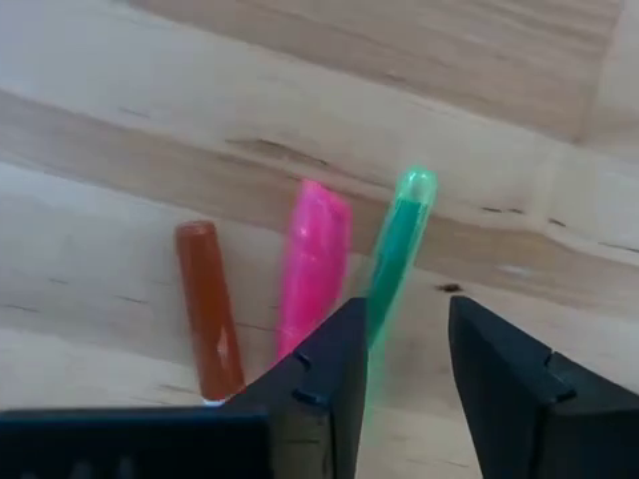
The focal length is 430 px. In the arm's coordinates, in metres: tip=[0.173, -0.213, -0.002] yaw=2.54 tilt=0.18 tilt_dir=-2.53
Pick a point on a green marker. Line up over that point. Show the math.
Green marker: at (394, 261)
Where the gripper would land: (408, 297)
Gap right in the image ≈ -0.004 m
Gap up in the image ≈ 0.012 m
Image right, in the arm's axes = (cos(yaw), sin(yaw)) = (cos(2.54), sin(2.54)) = (-0.824, 0.566)
Image up, in the arm's axes = (-sin(yaw), cos(yaw)) = (-0.566, -0.824)
Move = gap right * image right + gap up * image up = -0.004 * (-0.824, 0.566) + 0.012 * (-0.566, -0.824) = (-0.003, -0.012) m
New position = tip + move = (0.173, -0.213) + (-0.003, -0.012) = (0.170, -0.225) m
Distance to move = sqrt((-0.003)^2 + (-0.012)^2) = 0.012 m
Already lined up (within 0.02 m)? 0.012 < 0.02, so yes
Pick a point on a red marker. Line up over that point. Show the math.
Red marker: at (209, 313)
Where the gripper would land: (408, 297)
Gap right in the image ≈ -0.053 m
Gap up in the image ≈ -0.001 m
Image right, in the arm's axes = (cos(yaw), sin(yaw)) = (cos(2.54), sin(2.54)) = (-0.824, 0.566)
Image up, in the arm's axes = (-sin(yaw), cos(yaw)) = (-0.566, -0.824)
Move = gap right * image right + gap up * image up = -0.053 * (-0.824, 0.566) + (-0.001) * (-0.566, -0.824) = (0.044, -0.029) m
New position = tip + move = (0.173, -0.213) + (0.044, -0.029) = (0.217, -0.242) m
Distance to move = sqrt(0.044^2 + (-0.029)^2) = 0.053 m
Already lined up (within 0.02 m)? 0.053 >= 0.02, so no
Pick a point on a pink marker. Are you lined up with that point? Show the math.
Pink marker: at (310, 266)
Where the gripper would land: (408, 297)
Gap right in the image ≈ -0.027 m
Gap up in the image ≈ 0.011 m
Image right, in the arm's axes = (cos(yaw), sin(yaw)) = (cos(2.54), sin(2.54)) = (-0.824, 0.566)
Image up, in the arm's axes = (-sin(yaw), cos(yaw)) = (-0.566, -0.824)
Move = gap right * image right + gap up * image up = -0.027 * (-0.824, 0.566) + 0.011 * (-0.566, -0.824) = (0.016, -0.024) m
New position = tip + move = (0.173, -0.213) + (0.016, -0.024) = (0.189, -0.237) m
Distance to move = sqrt(0.016^2 + (-0.024)^2) = 0.029 m
Lined up (within 0.02 m)? 0.029 >= 0.02, so no
